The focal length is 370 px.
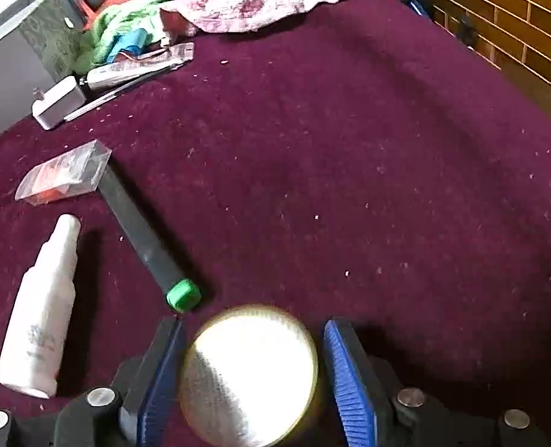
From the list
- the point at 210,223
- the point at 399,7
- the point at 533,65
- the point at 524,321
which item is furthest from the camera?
the point at 533,65

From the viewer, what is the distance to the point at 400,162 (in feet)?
0.554

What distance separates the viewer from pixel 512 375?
4.03 inches

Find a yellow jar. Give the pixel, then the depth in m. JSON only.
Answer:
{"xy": [250, 378], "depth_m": 0.092}

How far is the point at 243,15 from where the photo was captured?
10.57 inches

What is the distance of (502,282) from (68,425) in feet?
0.480

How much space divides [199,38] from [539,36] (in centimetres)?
66.9

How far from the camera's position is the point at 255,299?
5.81 inches

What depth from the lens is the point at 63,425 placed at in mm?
59

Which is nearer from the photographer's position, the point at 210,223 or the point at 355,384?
the point at 355,384

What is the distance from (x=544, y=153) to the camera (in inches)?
5.81

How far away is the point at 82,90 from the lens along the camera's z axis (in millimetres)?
296

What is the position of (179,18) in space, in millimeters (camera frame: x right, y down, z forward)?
(-82, -184, 286)

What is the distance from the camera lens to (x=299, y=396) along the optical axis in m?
0.087

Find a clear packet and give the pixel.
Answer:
[61, 174]

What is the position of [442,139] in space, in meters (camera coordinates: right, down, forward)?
(0.084, -0.042, 0.170)

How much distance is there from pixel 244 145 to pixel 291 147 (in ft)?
0.093

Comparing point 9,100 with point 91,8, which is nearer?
point 9,100

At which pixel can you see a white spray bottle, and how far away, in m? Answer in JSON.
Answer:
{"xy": [40, 315], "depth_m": 0.140}

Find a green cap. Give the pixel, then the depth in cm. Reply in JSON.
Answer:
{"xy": [185, 296], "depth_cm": 14.4}

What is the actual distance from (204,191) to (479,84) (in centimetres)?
17.2
